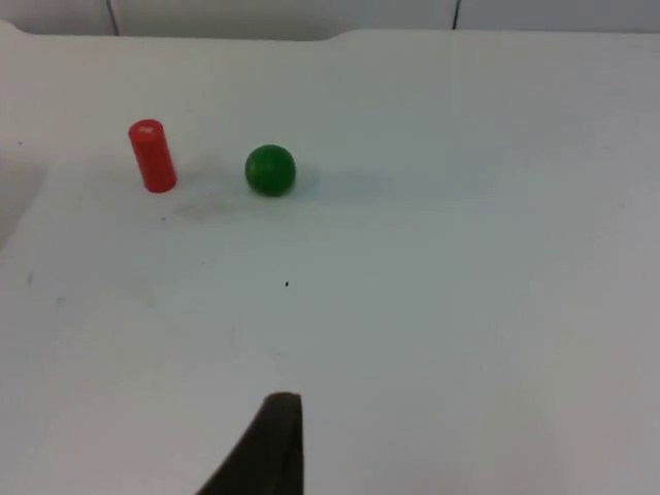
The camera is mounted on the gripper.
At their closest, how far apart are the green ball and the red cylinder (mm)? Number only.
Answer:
66
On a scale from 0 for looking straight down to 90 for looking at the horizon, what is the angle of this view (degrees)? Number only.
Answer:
42
